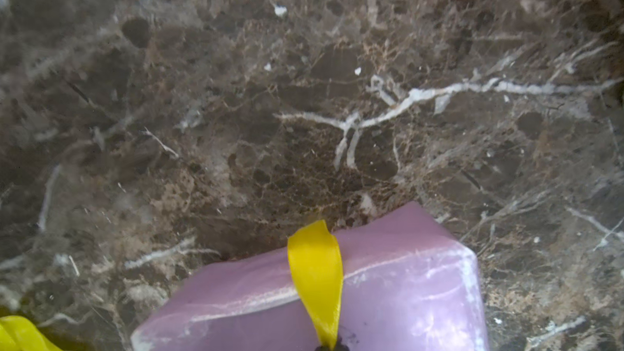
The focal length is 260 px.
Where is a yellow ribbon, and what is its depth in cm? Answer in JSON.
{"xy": [316, 271], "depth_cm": 9.3}
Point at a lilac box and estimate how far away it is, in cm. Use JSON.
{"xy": [405, 343], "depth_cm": 9.4}
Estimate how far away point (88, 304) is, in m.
0.170
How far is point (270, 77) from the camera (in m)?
0.159
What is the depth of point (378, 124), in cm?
16.4
